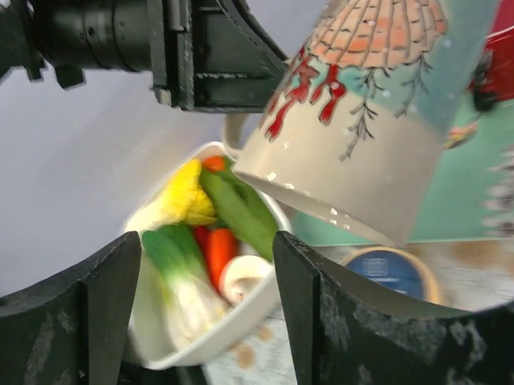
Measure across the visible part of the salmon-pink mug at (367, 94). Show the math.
True size ≈ 6.8 cm
Edge pixels: (290, 64), (450, 126)
Size in pixels = √((450 − 290)² + (126 − 64)²) = 172 px
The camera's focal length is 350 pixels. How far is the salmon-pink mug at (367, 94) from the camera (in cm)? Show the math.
Depth = focal length × true size / size in pixels = 350 × 6.8 / 172 = 13.8 cm
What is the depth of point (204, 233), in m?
0.593
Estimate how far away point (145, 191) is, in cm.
70.2
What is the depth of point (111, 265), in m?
0.106
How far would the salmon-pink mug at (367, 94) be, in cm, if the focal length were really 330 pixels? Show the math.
Depth = focal length × true size / size in pixels = 330 × 6.8 / 172 = 13.0 cm
